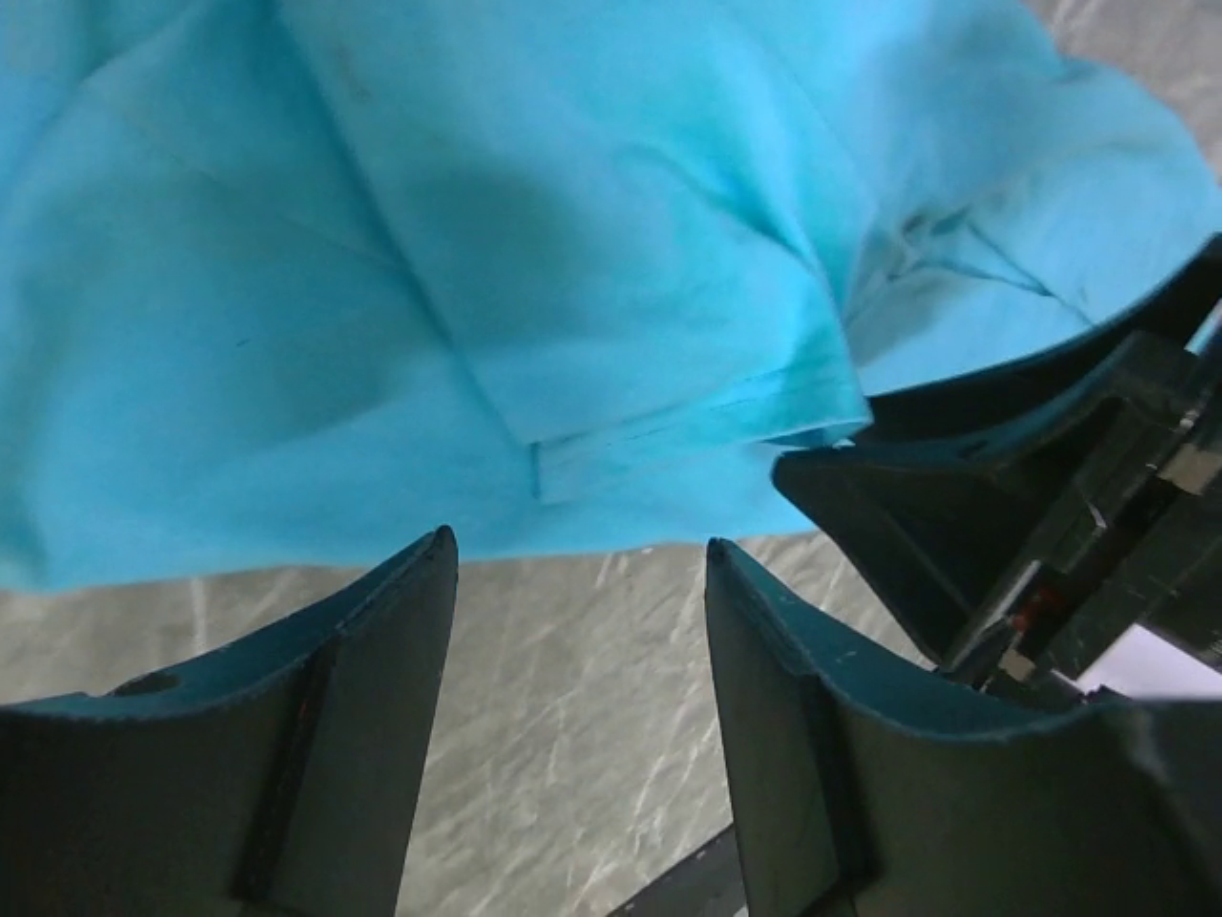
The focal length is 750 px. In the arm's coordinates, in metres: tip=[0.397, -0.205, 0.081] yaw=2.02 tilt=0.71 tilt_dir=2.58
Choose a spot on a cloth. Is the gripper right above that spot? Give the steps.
Cloth: at (367, 272)
Going straight down, the gripper lands at: (447, 434)
Error right in the image ≈ -0.013 m
Error up in the image ≈ 0.044 m
Image right, in the arm's axes = (cos(yaw), sin(yaw)) = (cos(2.02), sin(2.02)) = (-0.434, 0.901)
Image up, in the arm's axes = (-sin(yaw), cos(yaw)) = (-0.901, -0.434)
Move = error right × image right + error up × image up = -0.013 × (-0.434, 0.901) + 0.044 × (-0.901, -0.434) = (-0.034, -0.031) m
New position = tip + move = (0.397, -0.205) + (-0.034, -0.031) = (0.363, -0.236) m
Length of the move = √((-0.034)² + (-0.031)²) = 0.046 m
Lined up (within 0.02 m)? 0.046 ≥ 0.02, so no
